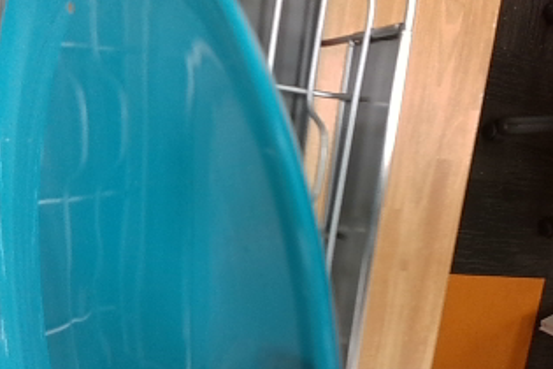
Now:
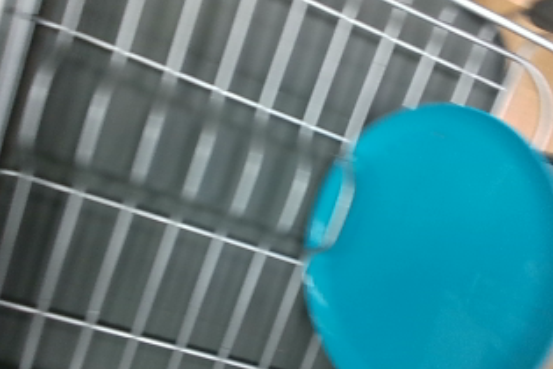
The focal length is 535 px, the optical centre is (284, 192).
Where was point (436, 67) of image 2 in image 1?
out of view
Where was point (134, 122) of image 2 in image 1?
out of view
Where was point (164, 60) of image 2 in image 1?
out of view
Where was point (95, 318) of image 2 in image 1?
out of view
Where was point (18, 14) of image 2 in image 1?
out of view
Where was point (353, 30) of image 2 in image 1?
out of view
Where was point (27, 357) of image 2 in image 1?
out of view
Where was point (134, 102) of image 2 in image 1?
out of view
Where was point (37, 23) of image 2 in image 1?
out of view
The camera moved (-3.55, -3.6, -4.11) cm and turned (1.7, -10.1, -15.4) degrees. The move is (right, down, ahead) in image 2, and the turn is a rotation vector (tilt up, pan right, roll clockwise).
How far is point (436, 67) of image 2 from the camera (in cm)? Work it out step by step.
Same point in image 1: out of view, so can't triangulate
Depth by eye ~ 38.2 cm
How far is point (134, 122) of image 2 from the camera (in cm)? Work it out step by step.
Same point in image 1: out of view, so can't triangulate
Depth by eye ~ 35.2 cm
